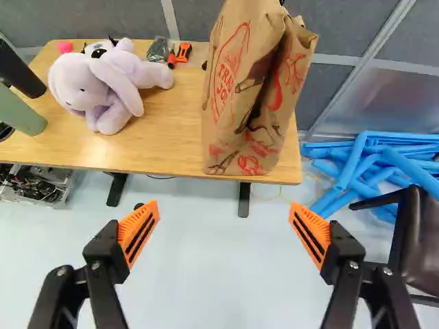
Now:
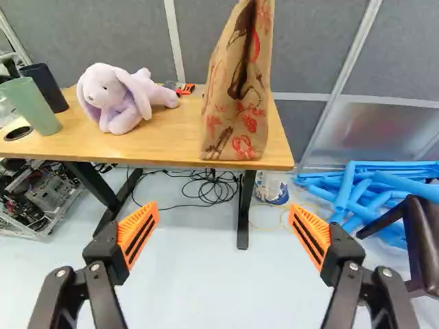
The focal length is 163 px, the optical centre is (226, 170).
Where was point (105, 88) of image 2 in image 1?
[82, 89]
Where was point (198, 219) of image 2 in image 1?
[202, 188]
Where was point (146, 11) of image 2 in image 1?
out of view
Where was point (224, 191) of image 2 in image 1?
hidden
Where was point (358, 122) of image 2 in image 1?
[385, 91]
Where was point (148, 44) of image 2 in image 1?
out of view
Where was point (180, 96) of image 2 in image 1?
[174, 68]
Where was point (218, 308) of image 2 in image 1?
[221, 264]
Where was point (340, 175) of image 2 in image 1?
[350, 145]
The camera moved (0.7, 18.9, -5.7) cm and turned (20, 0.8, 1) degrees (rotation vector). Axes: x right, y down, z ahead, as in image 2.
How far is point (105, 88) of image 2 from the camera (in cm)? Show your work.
Match in image 1: (82, 89)
Lens distortion: too large to triangulate
Depth ≈ 46.3 cm
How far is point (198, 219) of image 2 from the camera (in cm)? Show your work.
Match in image 1: (202, 188)
Lens distortion: small
Without the rotation = (202, 188) rotated by (-20, -0.8, -1) degrees = (198, 251)
Shift in y = 251 - 219 = 32 px
Pixels from centre = 251 - 170 = 81 px
Depth = (focal length * move down - pixels from centre * move ahead) / shift = (163 * 18.9 - 81 * (-5.7)) / 32 = (3080.7 - (-461.7)) / 32 = 3542.4 / 32 = 110.7 cm
